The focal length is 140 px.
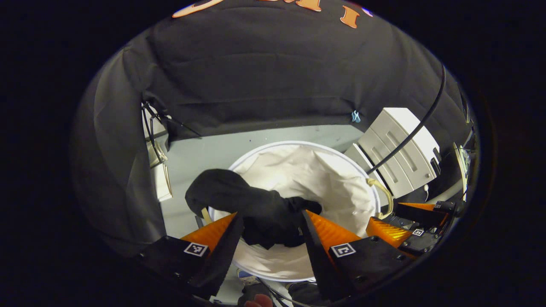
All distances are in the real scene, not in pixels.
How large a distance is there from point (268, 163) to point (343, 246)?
0.29m

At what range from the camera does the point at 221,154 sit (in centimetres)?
74.2

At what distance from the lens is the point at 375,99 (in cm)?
75.3

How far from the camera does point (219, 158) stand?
722 millimetres

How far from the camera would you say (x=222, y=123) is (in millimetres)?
805

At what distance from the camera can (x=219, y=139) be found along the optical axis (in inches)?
32.19

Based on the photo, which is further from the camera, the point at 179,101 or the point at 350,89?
the point at 350,89

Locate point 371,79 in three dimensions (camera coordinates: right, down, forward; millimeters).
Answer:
(685, -595, 613)

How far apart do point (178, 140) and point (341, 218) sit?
3.278ft

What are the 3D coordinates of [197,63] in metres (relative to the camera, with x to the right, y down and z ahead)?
(-0.343, -0.477, 0.419)

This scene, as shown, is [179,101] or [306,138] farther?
[306,138]

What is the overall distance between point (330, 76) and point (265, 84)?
15.48 inches

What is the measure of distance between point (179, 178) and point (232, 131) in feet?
1.56

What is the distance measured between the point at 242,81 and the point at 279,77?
193 mm

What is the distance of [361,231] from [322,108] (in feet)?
2.87

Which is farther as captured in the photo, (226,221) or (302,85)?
(302,85)

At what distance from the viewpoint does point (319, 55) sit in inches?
19.48

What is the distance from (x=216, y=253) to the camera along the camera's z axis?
0.06 meters

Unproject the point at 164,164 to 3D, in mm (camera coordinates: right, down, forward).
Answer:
(-625, 63, 606)

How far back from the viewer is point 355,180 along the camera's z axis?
296 millimetres

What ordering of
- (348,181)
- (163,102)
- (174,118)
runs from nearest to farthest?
1. (348,181)
2. (163,102)
3. (174,118)

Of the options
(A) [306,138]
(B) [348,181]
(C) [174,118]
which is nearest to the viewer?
(B) [348,181]

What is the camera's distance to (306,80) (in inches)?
25.53
